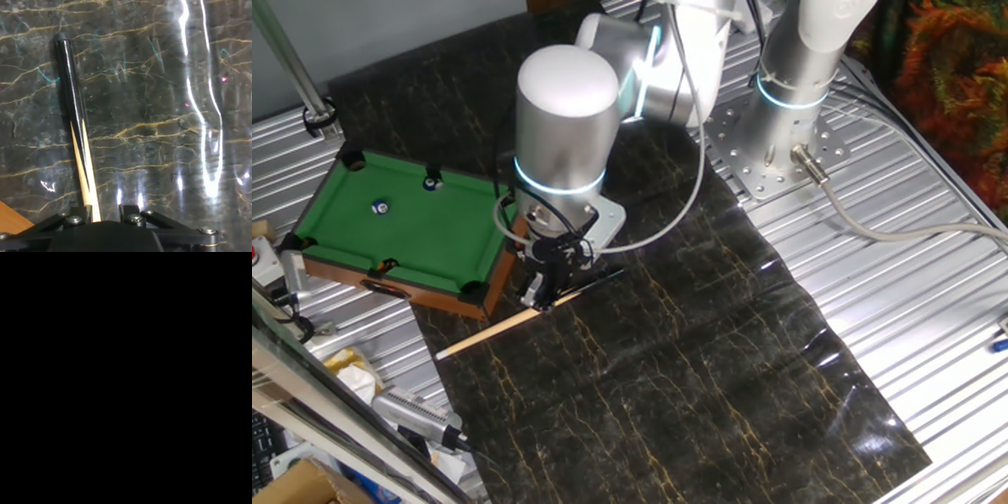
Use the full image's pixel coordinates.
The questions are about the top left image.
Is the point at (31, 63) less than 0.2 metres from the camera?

No.

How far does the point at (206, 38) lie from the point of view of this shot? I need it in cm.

32.7 centimetres.

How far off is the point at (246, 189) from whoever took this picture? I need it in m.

It's 0.348 metres away.

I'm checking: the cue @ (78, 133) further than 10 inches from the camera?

Yes.

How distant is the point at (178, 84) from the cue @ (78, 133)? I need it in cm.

Close to 11.7 centimetres.

